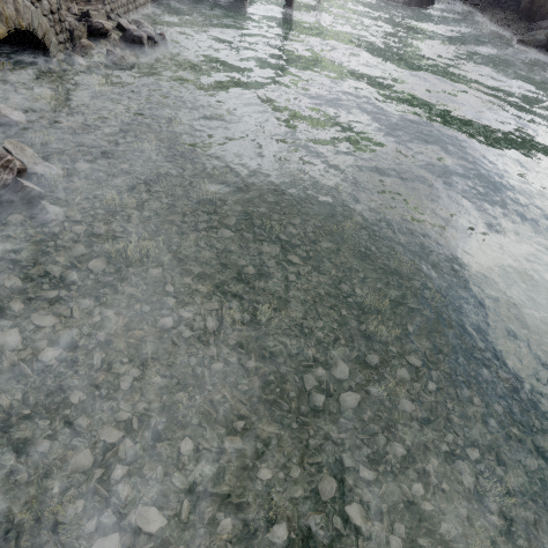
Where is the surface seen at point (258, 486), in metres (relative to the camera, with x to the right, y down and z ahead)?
(-0.14, 2.04, 3.42)

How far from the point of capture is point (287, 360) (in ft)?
14.9

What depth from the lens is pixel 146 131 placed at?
812 centimetres

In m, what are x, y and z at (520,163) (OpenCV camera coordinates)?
(7.40, -3.27, 10.96)

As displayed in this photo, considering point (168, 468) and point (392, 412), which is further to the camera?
point (392, 412)

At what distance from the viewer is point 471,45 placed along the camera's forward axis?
22.7m

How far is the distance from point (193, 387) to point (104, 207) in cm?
349

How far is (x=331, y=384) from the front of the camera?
4298mm

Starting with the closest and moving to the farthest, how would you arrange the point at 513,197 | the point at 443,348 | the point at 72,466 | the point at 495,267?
the point at 72,466
the point at 443,348
the point at 495,267
the point at 513,197

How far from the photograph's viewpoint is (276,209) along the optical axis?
6.90 metres

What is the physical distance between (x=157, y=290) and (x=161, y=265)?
464mm

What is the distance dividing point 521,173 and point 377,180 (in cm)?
508

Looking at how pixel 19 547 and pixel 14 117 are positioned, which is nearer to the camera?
pixel 19 547

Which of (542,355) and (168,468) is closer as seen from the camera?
(168,468)

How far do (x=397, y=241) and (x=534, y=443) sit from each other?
12.7 feet

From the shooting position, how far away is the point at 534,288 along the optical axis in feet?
21.3

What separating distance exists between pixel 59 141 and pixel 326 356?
6224 mm

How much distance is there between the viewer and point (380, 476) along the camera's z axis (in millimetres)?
3668

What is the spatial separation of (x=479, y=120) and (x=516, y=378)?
1164cm

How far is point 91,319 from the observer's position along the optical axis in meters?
4.46

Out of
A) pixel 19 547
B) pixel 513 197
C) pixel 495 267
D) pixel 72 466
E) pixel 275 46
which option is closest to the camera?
pixel 19 547

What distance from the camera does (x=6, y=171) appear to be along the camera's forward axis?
17.5 feet

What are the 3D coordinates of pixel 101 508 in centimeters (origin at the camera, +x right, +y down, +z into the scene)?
(-146, 200, 309)
